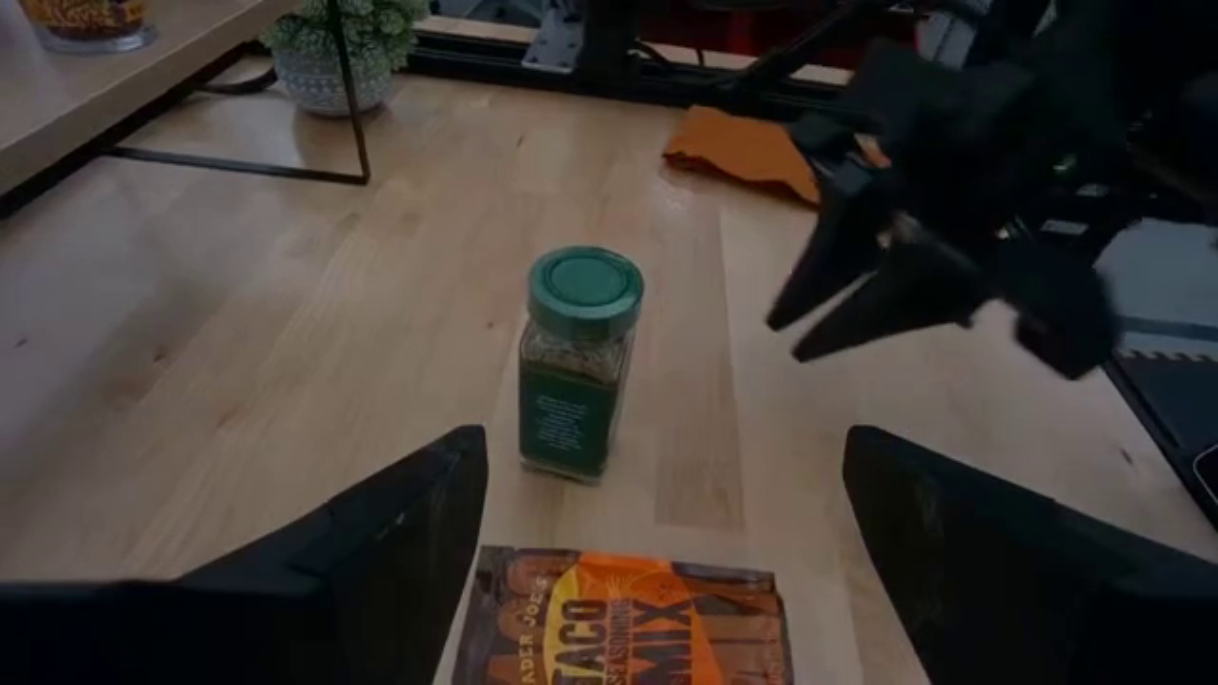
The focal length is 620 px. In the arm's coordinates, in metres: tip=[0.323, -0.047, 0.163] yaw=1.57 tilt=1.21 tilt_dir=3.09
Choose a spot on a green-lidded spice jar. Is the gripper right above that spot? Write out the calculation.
Green-lidded spice jar: at (585, 282)
Where the gripper would land: below the picture
Offset right in the picture ~ -0.015 m
Offset up in the picture ~ 0.121 m
Picture right, in the arm's axes = (cos(yaw), sin(yaw)) = (cos(1.57), sin(1.57)) = (0.001, 1.000)
Picture up, in the arm's axes = (-sin(yaw), cos(yaw)) = (-1.000, 0.001)
Move = offset right * picture right + offset up * picture up = -0.015 * (0.001, 1.000) + 0.121 * (-1.000, 0.001) = (-0.121, -0.015) m
Target = tip + move = (0.323, -0.047) + (-0.121, -0.015) = (0.202, -0.062) m
Distance to move = sqrt((-0.121)**2 + (-0.015)**2) = 0.122 m
Lined up (within 0.02 m)? 0.122 >= 0.02, so no
